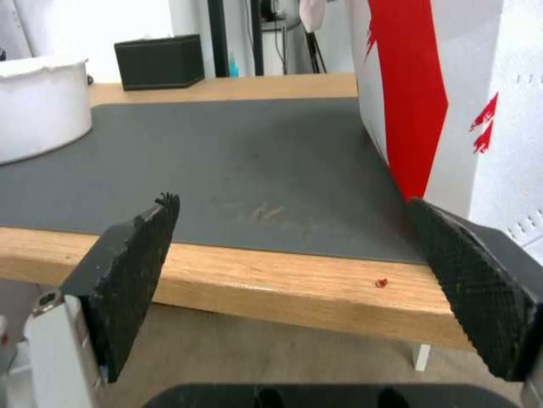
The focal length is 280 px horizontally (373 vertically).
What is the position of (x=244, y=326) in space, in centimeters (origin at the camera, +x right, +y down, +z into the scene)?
(-12.1, 41.0, 121.3)

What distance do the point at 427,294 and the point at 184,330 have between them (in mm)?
1208

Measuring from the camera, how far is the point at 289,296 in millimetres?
206

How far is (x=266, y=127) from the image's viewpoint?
1.482 feet

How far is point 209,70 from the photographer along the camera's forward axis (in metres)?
1.05

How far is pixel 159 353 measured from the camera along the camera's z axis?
1.15 metres

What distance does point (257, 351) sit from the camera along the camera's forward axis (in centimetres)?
112.6

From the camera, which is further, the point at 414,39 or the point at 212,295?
the point at 212,295

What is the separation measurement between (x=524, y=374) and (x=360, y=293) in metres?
0.13

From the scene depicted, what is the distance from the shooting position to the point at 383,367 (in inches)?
40.99

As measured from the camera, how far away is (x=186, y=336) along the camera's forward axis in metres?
1.20

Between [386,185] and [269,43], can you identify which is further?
[269,43]

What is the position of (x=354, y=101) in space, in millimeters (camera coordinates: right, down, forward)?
(158, -145, 529)

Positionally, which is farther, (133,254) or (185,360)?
(185,360)

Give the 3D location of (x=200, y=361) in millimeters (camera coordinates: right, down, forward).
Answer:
(-291, 483, 1114)

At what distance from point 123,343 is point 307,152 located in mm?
317

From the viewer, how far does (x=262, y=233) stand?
25.5 cm

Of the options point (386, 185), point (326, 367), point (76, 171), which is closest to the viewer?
point (386, 185)

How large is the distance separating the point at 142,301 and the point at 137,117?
0.54 metres

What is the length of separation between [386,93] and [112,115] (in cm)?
56.8

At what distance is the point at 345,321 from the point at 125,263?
165mm

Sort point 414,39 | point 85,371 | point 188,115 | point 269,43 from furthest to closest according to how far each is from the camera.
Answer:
point 269,43, point 188,115, point 414,39, point 85,371

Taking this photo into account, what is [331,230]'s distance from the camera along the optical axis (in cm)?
25.1
